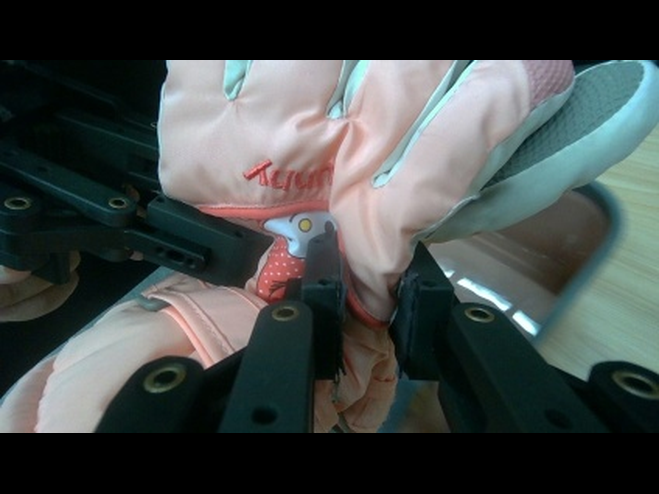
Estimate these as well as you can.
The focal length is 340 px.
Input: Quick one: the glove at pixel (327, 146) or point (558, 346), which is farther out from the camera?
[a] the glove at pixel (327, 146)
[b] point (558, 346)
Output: b
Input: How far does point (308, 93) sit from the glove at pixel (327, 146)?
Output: 0.014 m
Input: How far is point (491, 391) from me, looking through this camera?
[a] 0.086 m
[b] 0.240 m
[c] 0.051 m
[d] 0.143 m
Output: c
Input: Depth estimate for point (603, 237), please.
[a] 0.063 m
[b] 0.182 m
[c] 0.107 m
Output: b
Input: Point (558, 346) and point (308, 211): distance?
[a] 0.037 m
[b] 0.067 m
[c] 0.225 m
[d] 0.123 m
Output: c
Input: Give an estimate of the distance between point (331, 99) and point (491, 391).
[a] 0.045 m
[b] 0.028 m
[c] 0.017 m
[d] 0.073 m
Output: d
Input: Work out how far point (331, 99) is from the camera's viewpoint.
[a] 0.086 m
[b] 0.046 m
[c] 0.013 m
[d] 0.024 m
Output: a
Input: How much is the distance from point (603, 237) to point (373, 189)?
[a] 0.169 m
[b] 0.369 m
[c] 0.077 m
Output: a
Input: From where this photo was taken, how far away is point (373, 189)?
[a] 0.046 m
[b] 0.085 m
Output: b
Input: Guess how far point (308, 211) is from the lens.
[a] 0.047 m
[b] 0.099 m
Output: b
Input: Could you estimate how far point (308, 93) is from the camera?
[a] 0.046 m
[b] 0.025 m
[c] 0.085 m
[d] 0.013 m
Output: c
